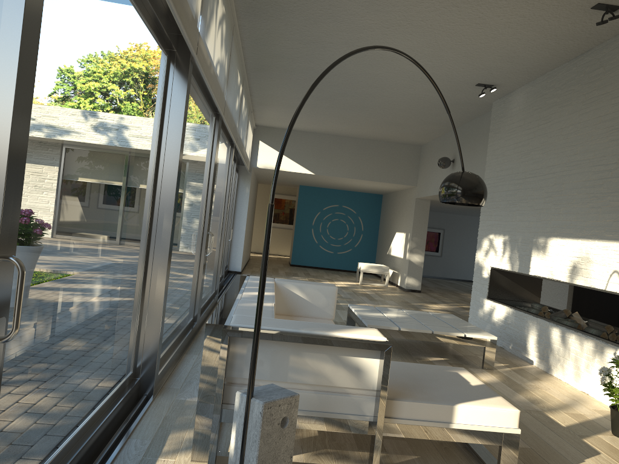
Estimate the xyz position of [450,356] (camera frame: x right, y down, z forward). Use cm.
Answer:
(140, 131, 535)

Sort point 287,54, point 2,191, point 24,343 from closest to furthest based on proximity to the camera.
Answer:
point 2,191 → point 24,343 → point 287,54

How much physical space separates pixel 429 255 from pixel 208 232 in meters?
11.6

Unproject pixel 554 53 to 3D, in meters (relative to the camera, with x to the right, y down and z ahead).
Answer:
(2.36, -1.65, 5.16)

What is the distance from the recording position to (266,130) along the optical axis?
35.8 ft

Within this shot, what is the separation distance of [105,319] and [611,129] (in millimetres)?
4220

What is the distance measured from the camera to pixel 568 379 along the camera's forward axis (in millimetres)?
4746

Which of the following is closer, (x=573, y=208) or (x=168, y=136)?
(x=168, y=136)

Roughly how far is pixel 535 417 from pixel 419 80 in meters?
4.19

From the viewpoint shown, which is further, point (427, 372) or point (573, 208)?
point (573, 208)

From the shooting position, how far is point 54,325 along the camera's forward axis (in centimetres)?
192

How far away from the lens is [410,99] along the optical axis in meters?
7.48

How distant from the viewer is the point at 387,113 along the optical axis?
8.50 meters

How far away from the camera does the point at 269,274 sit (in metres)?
11.5

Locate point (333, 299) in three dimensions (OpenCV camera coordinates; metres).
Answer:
(0.21, 0.62, 4.51)

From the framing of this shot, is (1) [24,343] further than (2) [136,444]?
No

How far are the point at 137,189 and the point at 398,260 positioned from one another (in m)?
9.66

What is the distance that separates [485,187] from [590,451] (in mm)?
1672

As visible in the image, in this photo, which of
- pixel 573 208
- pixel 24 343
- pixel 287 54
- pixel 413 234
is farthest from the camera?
pixel 413 234

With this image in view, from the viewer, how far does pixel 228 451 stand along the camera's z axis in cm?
262

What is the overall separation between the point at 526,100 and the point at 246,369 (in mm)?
5078

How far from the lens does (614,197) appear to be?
4.37 m

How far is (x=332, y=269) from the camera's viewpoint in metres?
14.5
